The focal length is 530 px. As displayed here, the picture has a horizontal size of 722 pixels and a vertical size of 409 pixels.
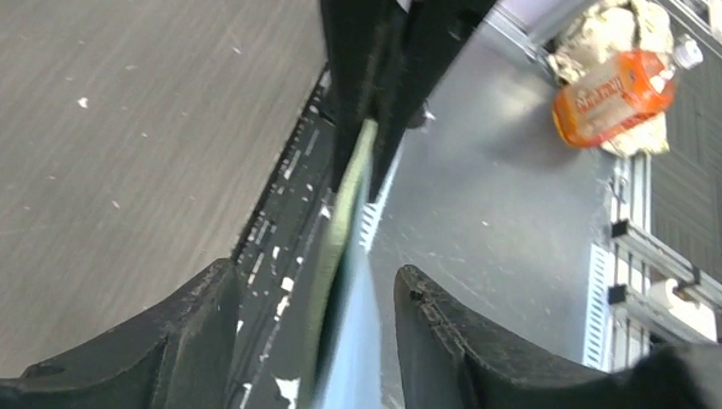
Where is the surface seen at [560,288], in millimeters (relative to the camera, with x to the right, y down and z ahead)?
(268, 114, 734)

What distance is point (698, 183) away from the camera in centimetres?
294.3

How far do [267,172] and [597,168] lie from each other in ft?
1.90

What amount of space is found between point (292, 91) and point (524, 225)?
36.4cm

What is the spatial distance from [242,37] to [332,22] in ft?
1.67

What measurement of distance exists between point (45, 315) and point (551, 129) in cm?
74.1

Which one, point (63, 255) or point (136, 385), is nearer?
point (136, 385)

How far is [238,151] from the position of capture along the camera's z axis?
1.816ft

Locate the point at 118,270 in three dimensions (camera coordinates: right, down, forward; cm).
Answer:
(-21.3, 5.8, 44.9)

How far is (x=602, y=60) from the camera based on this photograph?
0.88m

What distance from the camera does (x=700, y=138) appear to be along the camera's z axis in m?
3.14

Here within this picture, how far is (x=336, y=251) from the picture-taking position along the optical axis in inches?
5.93

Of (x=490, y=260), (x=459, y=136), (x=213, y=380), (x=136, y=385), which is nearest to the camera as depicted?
(x=136, y=385)

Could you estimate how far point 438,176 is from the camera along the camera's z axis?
690 mm

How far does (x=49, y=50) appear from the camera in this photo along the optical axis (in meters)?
0.48

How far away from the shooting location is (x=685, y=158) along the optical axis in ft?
9.74

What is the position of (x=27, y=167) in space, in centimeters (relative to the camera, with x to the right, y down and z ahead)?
(-29.0, -3.3, 43.9)

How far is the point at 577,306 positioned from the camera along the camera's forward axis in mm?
740

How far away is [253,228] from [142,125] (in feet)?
0.49

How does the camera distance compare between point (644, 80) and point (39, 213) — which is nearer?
point (39, 213)

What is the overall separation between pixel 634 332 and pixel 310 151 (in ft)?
1.76

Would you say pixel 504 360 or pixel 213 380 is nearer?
pixel 504 360

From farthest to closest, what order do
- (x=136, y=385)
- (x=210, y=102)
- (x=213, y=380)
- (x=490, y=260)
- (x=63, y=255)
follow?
(x=490, y=260) → (x=210, y=102) → (x=63, y=255) → (x=213, y=380) → (x=136, y=385)
